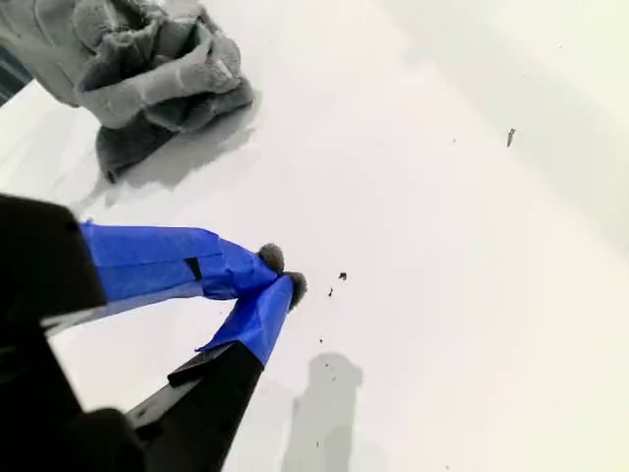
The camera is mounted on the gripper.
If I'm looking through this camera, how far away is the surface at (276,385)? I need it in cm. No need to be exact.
Around 17 cm
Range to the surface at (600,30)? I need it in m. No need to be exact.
Around 0.18 m
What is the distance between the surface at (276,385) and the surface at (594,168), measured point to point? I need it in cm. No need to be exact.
Around 14 cm
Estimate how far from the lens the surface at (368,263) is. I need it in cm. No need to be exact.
Around 18 cm
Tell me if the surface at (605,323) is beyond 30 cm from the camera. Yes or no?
No
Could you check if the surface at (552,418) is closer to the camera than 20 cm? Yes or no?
Yes
